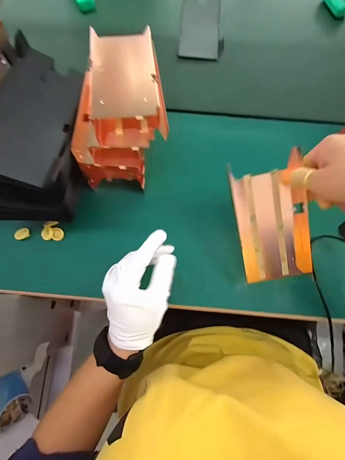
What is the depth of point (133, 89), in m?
0.28
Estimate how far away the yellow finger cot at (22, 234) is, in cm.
34.0
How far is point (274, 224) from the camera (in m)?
0.29
